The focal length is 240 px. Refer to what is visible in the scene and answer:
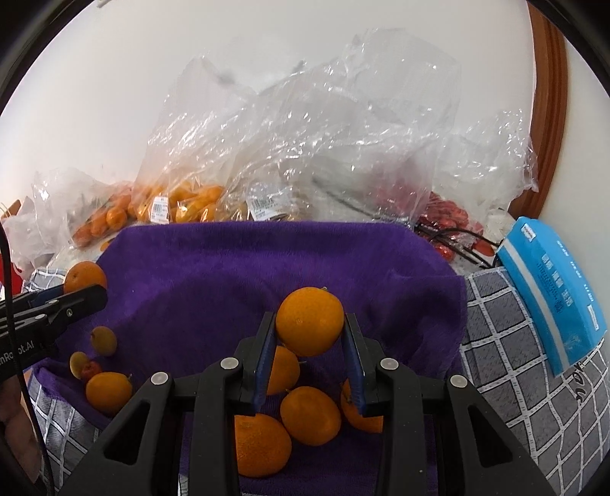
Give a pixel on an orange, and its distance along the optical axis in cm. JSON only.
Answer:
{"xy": [309, 321], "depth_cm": 9.9}

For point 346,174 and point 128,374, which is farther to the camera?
point 346,174

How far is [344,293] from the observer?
190 mm

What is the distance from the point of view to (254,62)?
0.767 feet

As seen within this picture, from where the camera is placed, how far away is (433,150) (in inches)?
6.48

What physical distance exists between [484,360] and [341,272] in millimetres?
148

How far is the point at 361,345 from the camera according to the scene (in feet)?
0.286

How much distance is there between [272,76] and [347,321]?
325mm

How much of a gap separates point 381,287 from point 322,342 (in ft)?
0.317

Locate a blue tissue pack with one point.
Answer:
(553,293)

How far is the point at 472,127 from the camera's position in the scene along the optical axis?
0.257 meters

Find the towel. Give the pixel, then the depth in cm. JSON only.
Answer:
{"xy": [248, 274], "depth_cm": 20.8}

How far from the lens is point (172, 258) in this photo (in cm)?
22.4

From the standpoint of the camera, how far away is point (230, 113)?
24.3 centimetres

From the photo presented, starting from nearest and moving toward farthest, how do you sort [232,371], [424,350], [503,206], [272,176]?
1. [232,371]
2. [424,350]
3. [272,176]
4. [503,206]

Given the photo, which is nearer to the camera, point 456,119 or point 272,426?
point 272,426

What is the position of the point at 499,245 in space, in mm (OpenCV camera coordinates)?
(242, -19, 227)

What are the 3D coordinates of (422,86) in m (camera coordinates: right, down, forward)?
(0.083, -0.127, 0.122)

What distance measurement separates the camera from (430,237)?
0.725 ft

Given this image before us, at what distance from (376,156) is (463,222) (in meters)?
0.140
